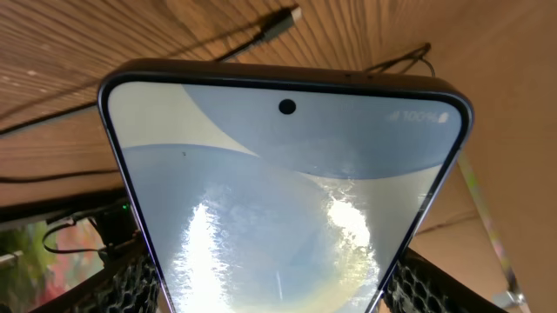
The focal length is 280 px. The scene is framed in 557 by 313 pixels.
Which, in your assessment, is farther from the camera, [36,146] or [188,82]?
[36,146]

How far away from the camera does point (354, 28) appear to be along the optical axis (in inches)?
9.12

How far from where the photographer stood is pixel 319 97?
0.057 m

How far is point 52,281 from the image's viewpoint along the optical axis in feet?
4.319

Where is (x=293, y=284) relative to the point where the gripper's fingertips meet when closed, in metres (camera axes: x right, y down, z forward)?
(0.006, 0.007, -0.005)

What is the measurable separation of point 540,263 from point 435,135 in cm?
95.9

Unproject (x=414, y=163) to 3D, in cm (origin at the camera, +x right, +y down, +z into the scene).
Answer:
(3.1, 0.2, 6.5)

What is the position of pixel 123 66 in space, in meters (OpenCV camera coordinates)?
(-0.032, -0.019, 0.057)

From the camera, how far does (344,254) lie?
0.081 meters

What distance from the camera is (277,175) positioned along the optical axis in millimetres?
66

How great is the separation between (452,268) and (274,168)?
3.626 feet

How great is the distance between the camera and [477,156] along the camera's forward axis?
802mm

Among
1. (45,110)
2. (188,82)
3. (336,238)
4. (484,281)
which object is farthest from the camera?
(484,281)

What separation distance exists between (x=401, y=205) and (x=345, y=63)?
0.900 feet

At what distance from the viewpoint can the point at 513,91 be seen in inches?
21.29

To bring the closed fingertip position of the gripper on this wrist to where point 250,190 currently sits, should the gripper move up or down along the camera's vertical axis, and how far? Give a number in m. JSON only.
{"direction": "up", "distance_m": 0.026}

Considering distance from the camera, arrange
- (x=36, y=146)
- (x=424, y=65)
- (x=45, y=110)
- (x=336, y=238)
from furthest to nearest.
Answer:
(x=424, y=65) → (x=36, y=146) → (x=45, y=110) → (x=336, y=238)

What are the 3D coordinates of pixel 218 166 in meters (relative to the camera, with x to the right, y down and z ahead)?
(-0.014, 0.002, 0.065)

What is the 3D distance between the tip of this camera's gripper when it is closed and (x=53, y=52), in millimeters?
134

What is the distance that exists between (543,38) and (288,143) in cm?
57.2

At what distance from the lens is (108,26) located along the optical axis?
124 millimetres

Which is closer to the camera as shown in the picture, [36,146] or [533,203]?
[36,146]

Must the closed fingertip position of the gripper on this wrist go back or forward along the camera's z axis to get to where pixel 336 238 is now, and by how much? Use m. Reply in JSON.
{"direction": "back", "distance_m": 0.017}

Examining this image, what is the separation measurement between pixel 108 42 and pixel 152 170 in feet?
0.340

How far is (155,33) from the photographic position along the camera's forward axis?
14.2cm

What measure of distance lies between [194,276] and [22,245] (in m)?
1.645

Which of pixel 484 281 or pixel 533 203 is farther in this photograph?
pixel 484 281
